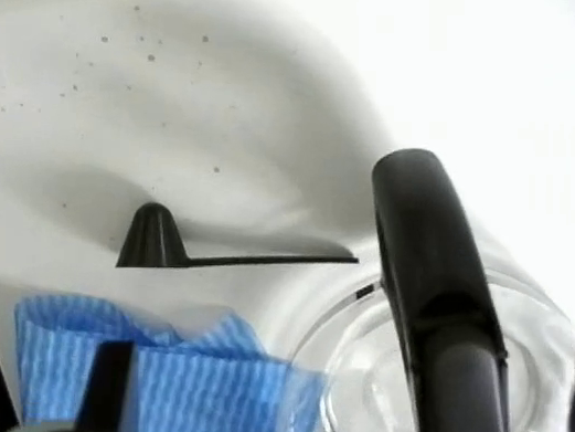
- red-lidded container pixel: Not visible.
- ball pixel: Ball not visible.
- blue cloth position in the image: x=201, y=417
- the point at x=318, y=358 observed depth: 15.9 in.
- distance from camera to the point at x=286, y=104: 14.3 in.
